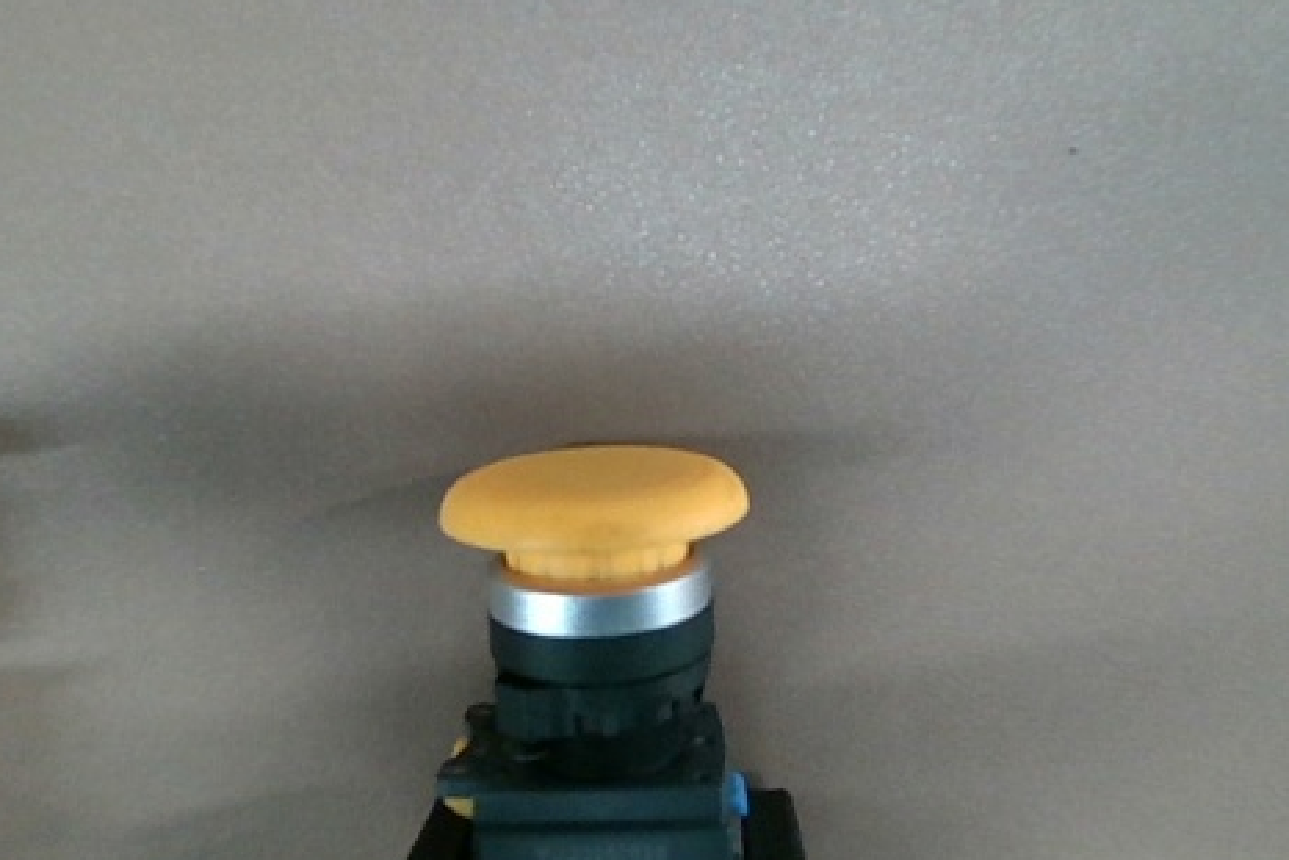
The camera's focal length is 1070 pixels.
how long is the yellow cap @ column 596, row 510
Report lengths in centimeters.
4.0
